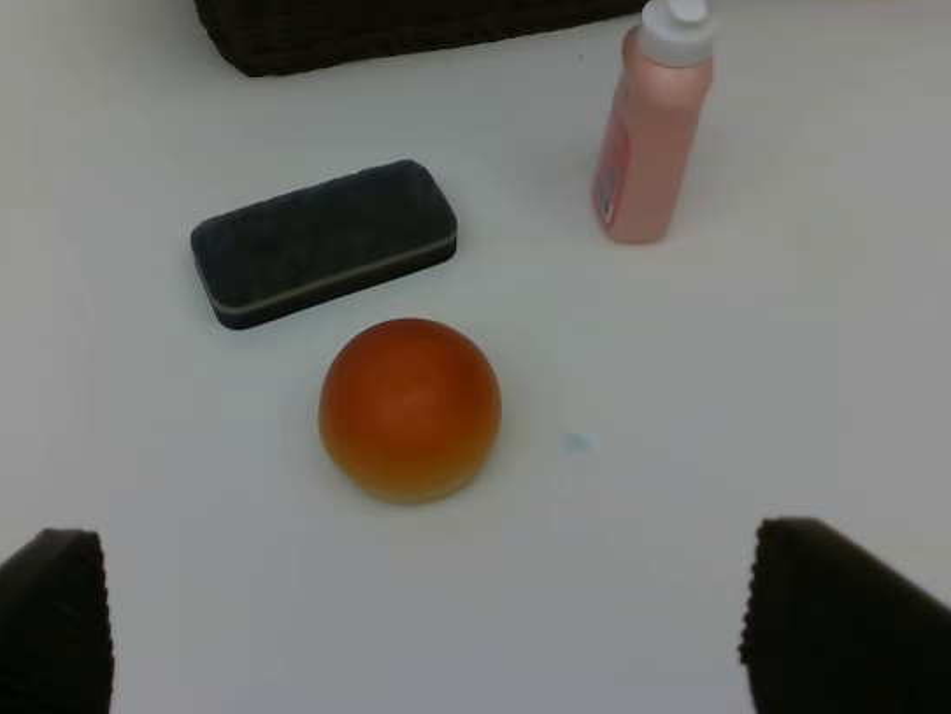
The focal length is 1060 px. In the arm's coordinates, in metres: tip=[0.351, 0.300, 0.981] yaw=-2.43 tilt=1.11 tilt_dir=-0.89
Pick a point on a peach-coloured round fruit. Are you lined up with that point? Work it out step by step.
Peach-coloured round fruit: pixel (411, 407)
Where the gripper would land if lowered vertically: below the image
Offset right in the image ≈ 0.015 m
Offset up in the image ≈ 0.158 m
Image right, in the arm's axes = (cos(yaw), sin(yaw)) = (cos(-2.43), sin(-2.43)) = (-0.757, -0.653)
Image up, in the arm's axes = (-sin(yaw), cos(yaw)) = (0.653, -0.757)
Move = offset right · image right + offset up · image up = 0.015 · (-0.757, -0.653) + 0.158 · (0.653, -0.757) = (0.092, -0.129) m
Target = tip + move = (0.351, 0.300) + (0.092, -0.129) = (0.443, 0.171) m
Distance to move = √(0.092² + (-0.129)²) = 0.158 m
Lined up (within 0.02 m)? 0.158 ≥ 0.02, so no
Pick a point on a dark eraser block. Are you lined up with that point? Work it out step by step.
Dark eraser block: pixel (323, 241)
Where the gripper would land if lowered vertically: below the image
Offset right in the image ≈ -0.021 m
Offset up in the image ≈ 0.259 m
Image right, in the arm's axes = (cos(yaw), sin(yaw)) = (cos(-2.43), sin(-2.43)) = (-0.757, -0.653)
Image up, in the arm's axes = (-sin(yaw), cos(yaw)) = (0.653, -0.757)
Move = offset right · image right + offset up · image up = -0.021 · (-0.757, -0.653) + 0.259 · (0.653, -0.757) = (0.185, -0.182) m
Target = tip + move = (0.351, 0.300) + (0.185, -0.182) = (0.536, 0.118) m
Distance to move = √(0.185² + (-0.182)²) = 0.260 m
Lined up (within 0.02 m)? 0.260 ≥ 0.02, so no
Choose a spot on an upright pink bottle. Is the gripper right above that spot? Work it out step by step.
Upright pink bottle: pixel (653, 118)
Where the gripper would land if lowered vertically: below the image
Offset right in the image ≈ 0.108 m
Offset up in the image ≈ 0.267 m
Image right, in the arm's axes = (cos(yaw), sin(yaw)) = (cos(-2.43), sin(-2.43)) = (-0.757, -0.653)
Image up, in the arm's axes = (-sin(yaw), cos(yaw)) = (0.653, -0.757)
Move = offset right · image right + offset up · image up = 0.108 · (-0.757, -0.653) + 0.267 · (0.653, -0.757) = (0.093, -0.273) m
Target = tip + move = (0.351, 0.300) + (0.093, -0.273) = (0.444, 0.027) m
Distance to move = √(0.093² + (-0.273)²) = 0.288 m
Lined up (within 0.02 m)? 0.288 ≥ 0.02, so no
